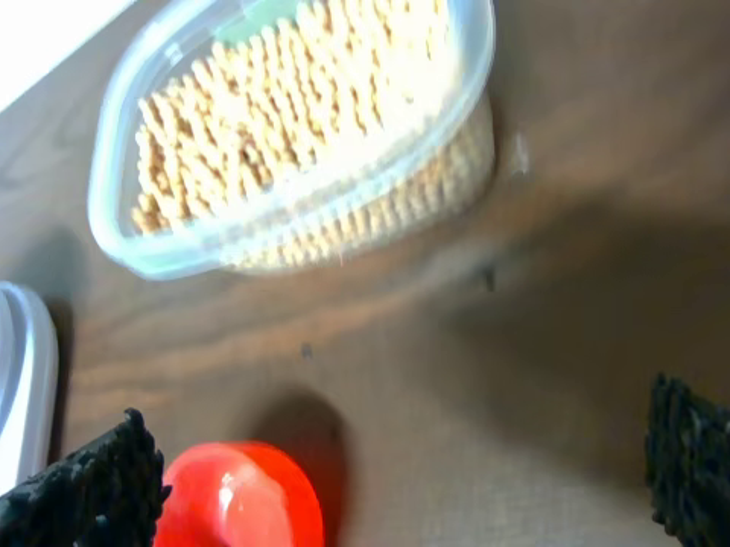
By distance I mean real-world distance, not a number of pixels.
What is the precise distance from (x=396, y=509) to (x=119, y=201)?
0.153 meters

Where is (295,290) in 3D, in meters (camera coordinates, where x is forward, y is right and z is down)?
(0.224, -0.031, 0.008)

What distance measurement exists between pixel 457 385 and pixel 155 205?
0.134 metres

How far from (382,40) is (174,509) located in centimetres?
18.1

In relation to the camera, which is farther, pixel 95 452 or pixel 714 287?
pixel 714 287

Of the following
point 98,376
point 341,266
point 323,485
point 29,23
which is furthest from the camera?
point 29,23

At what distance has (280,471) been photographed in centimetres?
16.8

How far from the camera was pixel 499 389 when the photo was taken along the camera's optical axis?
0.535 ft

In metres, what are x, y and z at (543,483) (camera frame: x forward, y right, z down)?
(0.148, 0.054, 0.064)

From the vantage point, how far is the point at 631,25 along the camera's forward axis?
0.585ft

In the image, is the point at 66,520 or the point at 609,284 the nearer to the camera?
the point at 66,520

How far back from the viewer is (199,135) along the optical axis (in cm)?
20.1

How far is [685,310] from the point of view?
0.141 meters

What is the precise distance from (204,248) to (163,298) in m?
0.130

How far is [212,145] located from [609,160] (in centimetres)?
15.0

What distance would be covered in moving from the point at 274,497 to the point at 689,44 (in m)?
0.208

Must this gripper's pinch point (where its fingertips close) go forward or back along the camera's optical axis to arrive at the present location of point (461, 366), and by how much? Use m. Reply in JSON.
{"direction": "forward", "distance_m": 0.078}

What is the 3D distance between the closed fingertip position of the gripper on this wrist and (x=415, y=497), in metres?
0.085

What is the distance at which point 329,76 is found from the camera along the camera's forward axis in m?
0.187

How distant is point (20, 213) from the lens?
0.404m

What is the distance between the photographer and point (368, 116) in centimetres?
17.5

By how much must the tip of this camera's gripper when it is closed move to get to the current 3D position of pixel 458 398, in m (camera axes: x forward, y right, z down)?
(0.075, 0.029, 0.009)

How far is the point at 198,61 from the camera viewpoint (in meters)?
0.213

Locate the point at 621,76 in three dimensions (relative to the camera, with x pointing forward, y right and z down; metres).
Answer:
(0.174, 0.093, -0.072)

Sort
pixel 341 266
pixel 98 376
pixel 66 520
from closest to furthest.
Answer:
pixel 66 520
pixel 341 266
pixel 98 376

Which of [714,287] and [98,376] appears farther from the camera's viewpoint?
[98,376]

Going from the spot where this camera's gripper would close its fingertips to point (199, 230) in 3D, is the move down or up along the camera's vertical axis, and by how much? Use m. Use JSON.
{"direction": "up", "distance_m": 0.048}
